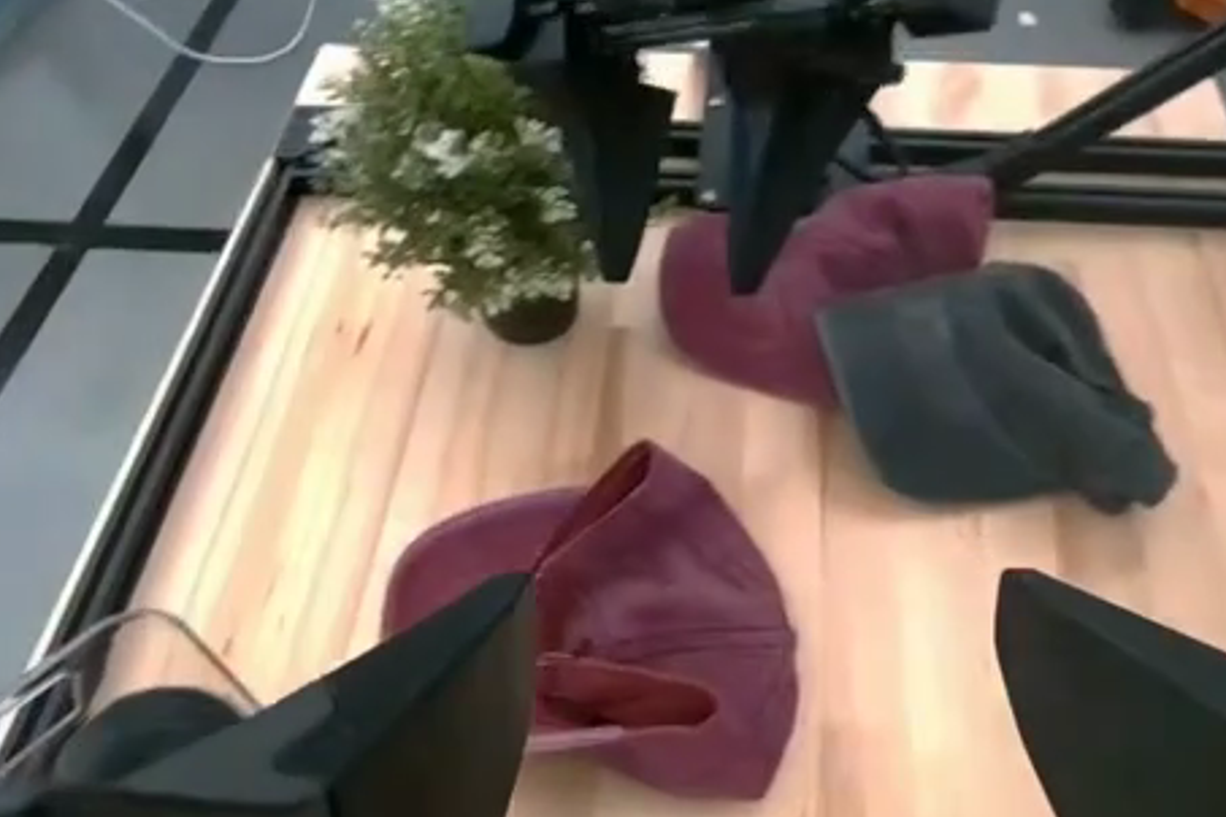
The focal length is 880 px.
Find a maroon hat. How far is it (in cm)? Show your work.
Location: (667, 639)
Edge pixels: (481, 506), (786, 745)
Size in pixels = sqrt((786 - 481)^2 + (745 - 506)^2) = 387 px
Physical size: about 20.5 cm
Depth = focal length * physical size / size in pixels = 880 * 20.5 / 387 = 46.6 cm
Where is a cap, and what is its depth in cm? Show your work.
Location: (997, 415)
Edge pixels: (862, 439), (1119, 371)
Size in pixels = sqrt((1119 - 862)^2 + (439 - 371)^2) = 266 px
Physical size: about 16.1 cm
Depth = focal length * physical size / size in pixels = 880 * 16.1 / 266 = 53.3 cm
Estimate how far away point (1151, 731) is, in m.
0.076
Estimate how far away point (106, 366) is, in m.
1.664
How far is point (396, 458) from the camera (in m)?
0.538
